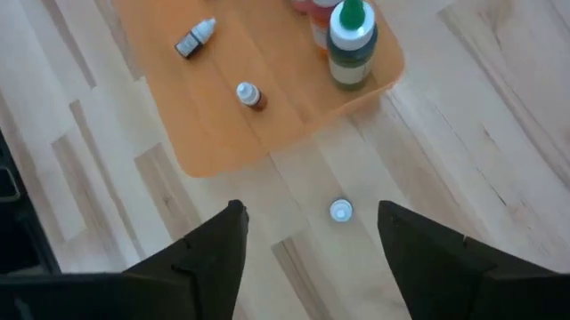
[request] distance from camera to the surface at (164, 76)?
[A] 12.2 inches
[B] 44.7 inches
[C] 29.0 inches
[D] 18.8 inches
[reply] A
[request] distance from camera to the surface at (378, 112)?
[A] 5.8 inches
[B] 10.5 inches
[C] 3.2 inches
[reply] B
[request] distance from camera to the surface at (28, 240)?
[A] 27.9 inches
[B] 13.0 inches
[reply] B
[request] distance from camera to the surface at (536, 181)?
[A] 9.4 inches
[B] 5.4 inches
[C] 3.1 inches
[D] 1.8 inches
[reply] A
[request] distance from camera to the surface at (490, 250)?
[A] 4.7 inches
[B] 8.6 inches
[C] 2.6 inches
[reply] C
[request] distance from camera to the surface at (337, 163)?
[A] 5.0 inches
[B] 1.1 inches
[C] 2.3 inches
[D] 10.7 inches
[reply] D
